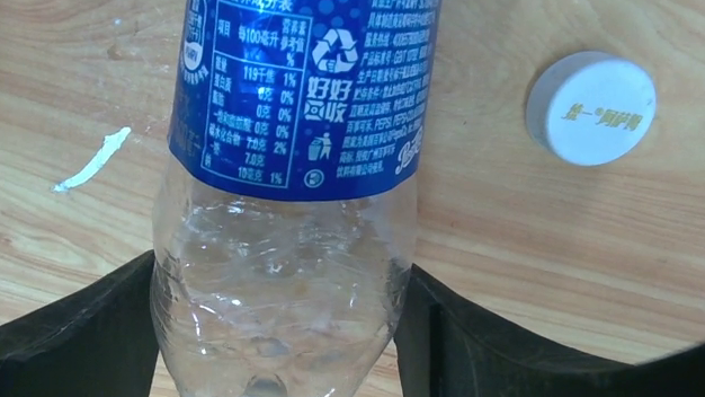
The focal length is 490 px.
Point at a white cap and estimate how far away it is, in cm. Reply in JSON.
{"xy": [591, 100], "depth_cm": 12.6}
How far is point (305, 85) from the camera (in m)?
0.079
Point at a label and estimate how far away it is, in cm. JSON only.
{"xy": [306, 50], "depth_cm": 7.7}
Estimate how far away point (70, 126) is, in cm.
14.6
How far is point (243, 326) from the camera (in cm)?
10.9
